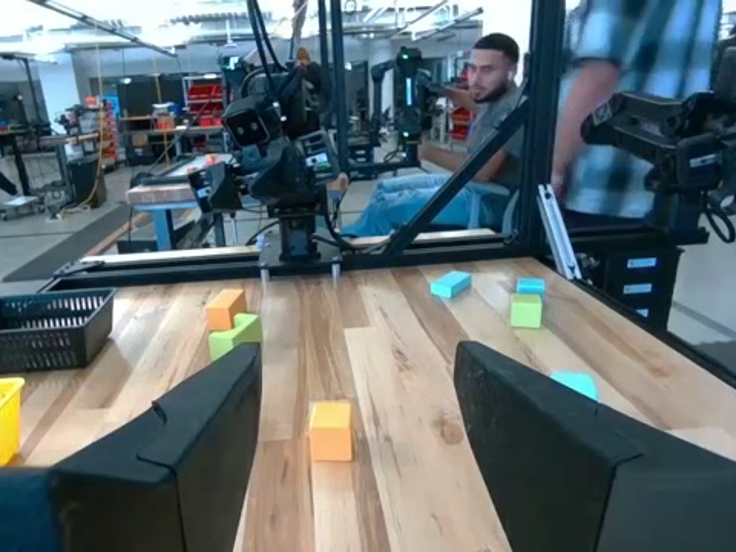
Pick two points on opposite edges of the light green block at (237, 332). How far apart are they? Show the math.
True span ≈ 6.0 cm
Endpoints: (208, 343), (260, 324)
Span in the image = √((260 − 208)² + (343 − 324)²) = 55 px
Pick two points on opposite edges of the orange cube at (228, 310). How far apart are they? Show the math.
True span ≈ 4.8 cm
Endpoints: (207, 310), (246, 310)
Span in the image = 246 − 207 = 39 px
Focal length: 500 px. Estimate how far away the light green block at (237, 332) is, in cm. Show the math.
Depth = focal length × true span ÷ span in the image = 500 × 6.0 ÷ 55 = 54.5 cm
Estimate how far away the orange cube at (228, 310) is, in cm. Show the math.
Depth = focal length × true span ÷ span in the image = 500 × 4.8 ÷ 39 = 61.5 cm
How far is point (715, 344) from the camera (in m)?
0.482
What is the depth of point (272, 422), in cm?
41.4
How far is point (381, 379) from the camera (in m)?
0.467
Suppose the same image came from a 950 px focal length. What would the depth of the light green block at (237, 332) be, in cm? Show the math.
Depth = focal length × true span ÷ span in the image = 950 × 6.0 ÷ 55 = 103.6 cm
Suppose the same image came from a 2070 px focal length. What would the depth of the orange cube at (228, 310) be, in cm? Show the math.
Depth = focal length × true span ÷ span in the image = 2070 × 4.8 ÷ 39 = 254.8 cm
